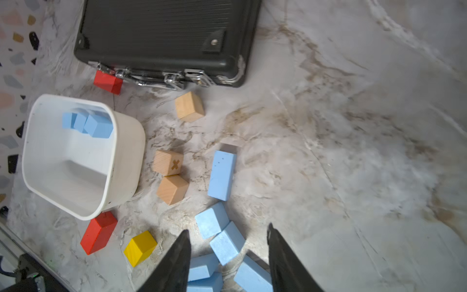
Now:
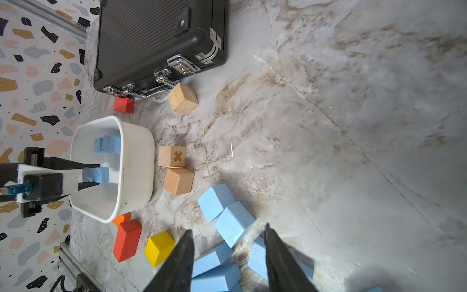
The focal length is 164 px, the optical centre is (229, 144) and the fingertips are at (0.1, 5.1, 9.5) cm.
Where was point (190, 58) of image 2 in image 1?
[210, 75]
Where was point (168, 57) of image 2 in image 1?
[187, 67]
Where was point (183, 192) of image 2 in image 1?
[176, 202]
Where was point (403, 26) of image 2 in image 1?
[397, 121]
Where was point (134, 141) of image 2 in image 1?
[127, 138]
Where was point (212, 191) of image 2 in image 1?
[212, 211]
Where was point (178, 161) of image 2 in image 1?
[174, 169]
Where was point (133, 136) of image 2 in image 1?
[127, 132]
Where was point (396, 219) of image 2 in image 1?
[354, 263]
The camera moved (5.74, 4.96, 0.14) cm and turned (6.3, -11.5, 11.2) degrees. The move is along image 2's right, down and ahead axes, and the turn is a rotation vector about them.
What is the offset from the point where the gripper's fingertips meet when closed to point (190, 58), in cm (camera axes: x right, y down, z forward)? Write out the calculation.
In image 1: (210, 75)
Lens distortion: small
With the camera's turn undone = (210, 75) rotated by (-6.3, 11.5, -11.2) degrees = (232, 97)
Shift in x = 232 - 190 = 42 px
Pixels from centre = 232 - 229 = 3 px
Depth = (focal length * move right - pixels from centre * move ahead) / shift = (164 * 5.74 - 3 * 0.14) / 42 = (941.36 - 0.42) / 42 = 940.94 / 42 = 22.4 cm
Right of the camera ≈ -5.5 cm
Down from the camera ≈ -11.0 cm
Offset = (right, down, depth) - fingertips = (-5.5, -11.0, 22.4) - (0.1, 5.1, 9.5) = (-5.6, -16.1, 12.9) cm
Is that point where the fingertips would close? no
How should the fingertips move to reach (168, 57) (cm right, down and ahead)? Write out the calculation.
In image 1: (187, 67)
Lens distortion: small
With the camera's turn undone = (187, 67) rotated by (-6.3, 11.5, -11.2) degrees = (210, 96)
Shift in x = 210 - 168 = 42 px
Pixels from centre = 210 - 229 = -19 px
Depth = (focal length * move right - pixels from centre * move ahead) / shift = (164 * 5.74 - (-19) * 0.14) / 42 = (941.36 - (-2.66)) / 42 = 944.02 / 42 = 22.5 cm
Right of the camera ≈ -8.5 cm
Down from the camera ≈ -11.2 cm
Offset = (right, down, depth) - fingertips = (-8.5, -11.2, 22.5) - (0.1, 5.1, 9.5) = (-8.6, -16.3, 13.0) cm
Is that point where the fingertips would close? no
